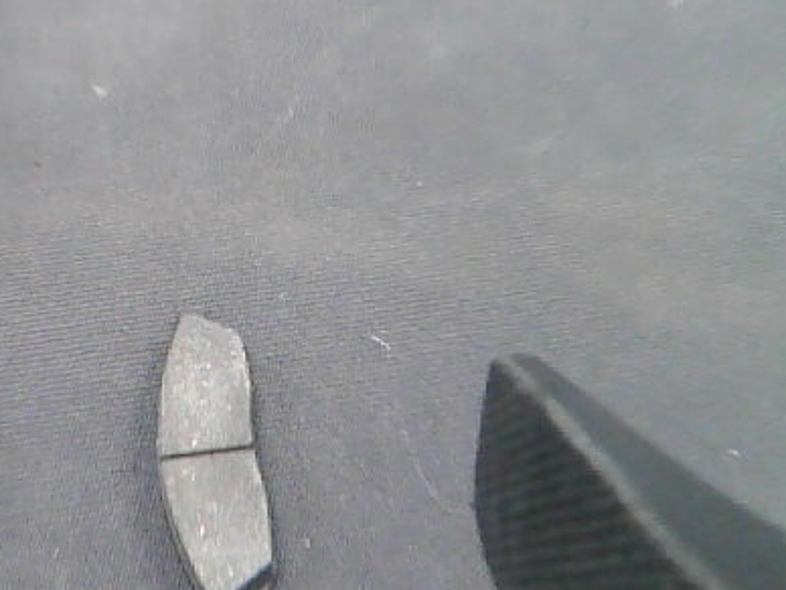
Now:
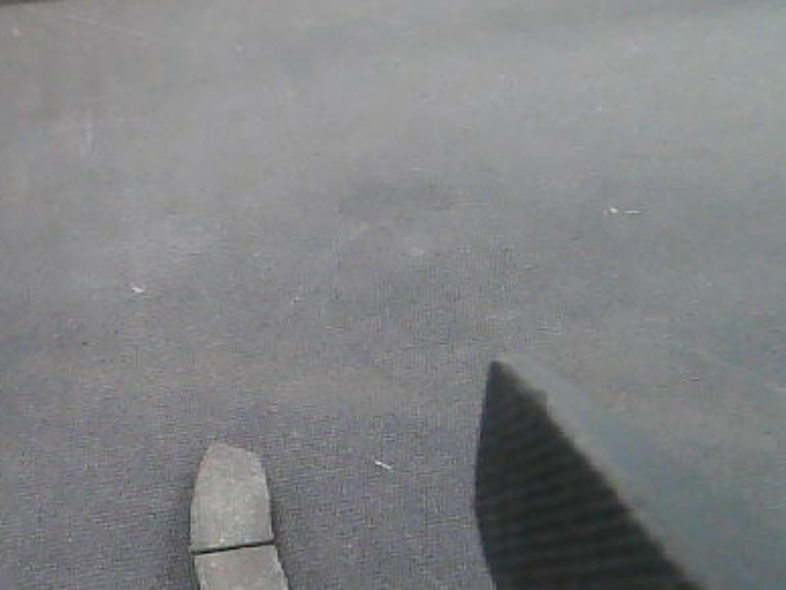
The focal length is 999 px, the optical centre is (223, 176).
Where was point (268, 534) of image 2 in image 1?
[247, 436]
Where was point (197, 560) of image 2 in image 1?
[166, 466]
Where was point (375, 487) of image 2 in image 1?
[370, 370]
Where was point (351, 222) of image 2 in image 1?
[360, 2]
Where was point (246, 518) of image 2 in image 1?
[222, 415]
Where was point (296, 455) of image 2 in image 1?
[282, 323]
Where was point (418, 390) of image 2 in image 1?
[426, 243]
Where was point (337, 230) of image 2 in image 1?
[342, 13]
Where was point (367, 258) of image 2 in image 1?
[376, 56]
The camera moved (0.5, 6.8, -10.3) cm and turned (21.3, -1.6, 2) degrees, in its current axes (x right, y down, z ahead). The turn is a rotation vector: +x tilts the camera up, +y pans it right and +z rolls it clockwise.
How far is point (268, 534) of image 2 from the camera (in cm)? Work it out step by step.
Same point in image 1: (247, 436)
Lens distortion: small
Corrected for the turn = (247, 436) rotated by (-21.3, 1.6, -2) degrees = (301, 898)
Parallax in y = 898 - 534 = 364 px
Pixels from centre = 898 - 176 = 722 px
Depth = (focal length * move down - pixels from centre * move ahead) / parallax = (999 * 6.8 - 722 * (-10.3)) / 364 = (6793.2 - (-7436.6)) / 364 = 14229.8 / 364 = 39.1 cm
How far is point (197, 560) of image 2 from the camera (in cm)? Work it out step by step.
Same point in image 1: (166, 466)
Lens distortion: small
Corrected for the turn = (166, 466) rotated by (-21.3, 1.6, -2) degrees = (205, 943)
Parallax in y = 943 - 560 = 383 px
Pixels from centre = 943 - 176 = 767 px
Depth = (focal length * move down - pixels from centre * move ahead) / parallax = (999 * 6.8 - 767 * (-10.3)) / 383 = (6793.2 - (-7900.1)) / 383 = 14693.3 / 383 = 38.4 cm
